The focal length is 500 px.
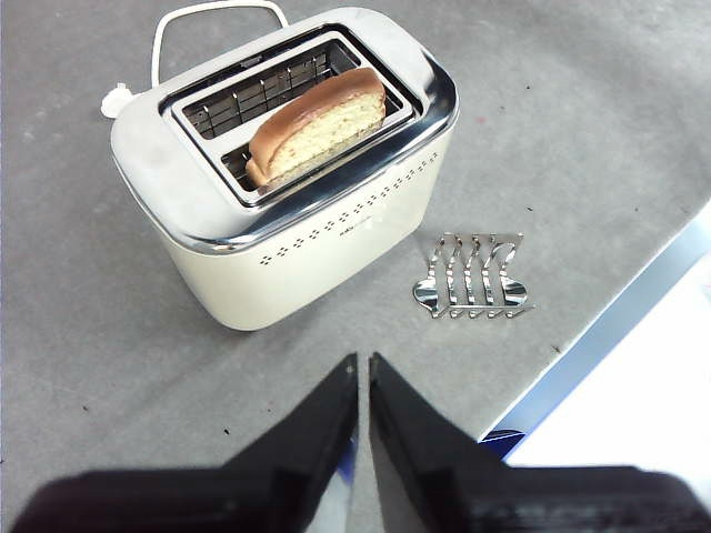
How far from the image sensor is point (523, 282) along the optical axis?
0.530 m

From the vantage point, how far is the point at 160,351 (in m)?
0.472

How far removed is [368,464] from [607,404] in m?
0.234

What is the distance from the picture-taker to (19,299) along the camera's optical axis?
0.484 m

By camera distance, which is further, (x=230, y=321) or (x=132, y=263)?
(x=132, y=263)

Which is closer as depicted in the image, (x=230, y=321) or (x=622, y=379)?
(x=230, y=321)

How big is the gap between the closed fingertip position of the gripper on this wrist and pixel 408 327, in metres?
0.369

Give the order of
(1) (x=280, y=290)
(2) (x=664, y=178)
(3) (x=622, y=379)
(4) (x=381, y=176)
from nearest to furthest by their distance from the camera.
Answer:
(4) (x=381, y=176), (1) (x=280, y=290), (3) (x=622, y=379), (2) (x=664, y=178)

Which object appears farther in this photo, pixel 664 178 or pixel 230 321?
pixel 664 178

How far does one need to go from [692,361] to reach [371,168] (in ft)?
1.270

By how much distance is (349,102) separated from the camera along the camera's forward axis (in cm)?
32.4

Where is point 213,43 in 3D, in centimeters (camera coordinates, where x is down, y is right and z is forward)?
(-28.1, -18.8, 63.7)

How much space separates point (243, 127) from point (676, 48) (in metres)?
0.662

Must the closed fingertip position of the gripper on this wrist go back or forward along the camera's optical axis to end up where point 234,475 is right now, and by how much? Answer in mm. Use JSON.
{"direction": "back", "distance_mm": 76}

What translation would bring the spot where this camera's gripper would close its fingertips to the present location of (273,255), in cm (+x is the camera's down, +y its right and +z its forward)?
(-3.5, -6.3, 22.1)

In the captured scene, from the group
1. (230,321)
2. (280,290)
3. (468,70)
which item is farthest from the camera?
(468,70)

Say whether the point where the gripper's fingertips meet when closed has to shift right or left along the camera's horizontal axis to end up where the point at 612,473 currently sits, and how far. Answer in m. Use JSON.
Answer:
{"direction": "right", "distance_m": 0.028}

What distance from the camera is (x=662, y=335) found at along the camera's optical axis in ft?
1.687

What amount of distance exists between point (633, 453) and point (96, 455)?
47.3 centimetres

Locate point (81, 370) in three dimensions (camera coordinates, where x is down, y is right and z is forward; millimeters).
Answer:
(93, -255, 459)

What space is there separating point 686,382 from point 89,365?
0.563 m

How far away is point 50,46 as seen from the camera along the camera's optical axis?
0.630 m

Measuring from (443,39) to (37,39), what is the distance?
0.520m

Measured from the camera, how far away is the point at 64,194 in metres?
0.538

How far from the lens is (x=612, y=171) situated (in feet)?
1.977

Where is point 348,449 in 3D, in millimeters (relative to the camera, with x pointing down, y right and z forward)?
(38, -3, 107)

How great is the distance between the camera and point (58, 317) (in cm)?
47.9
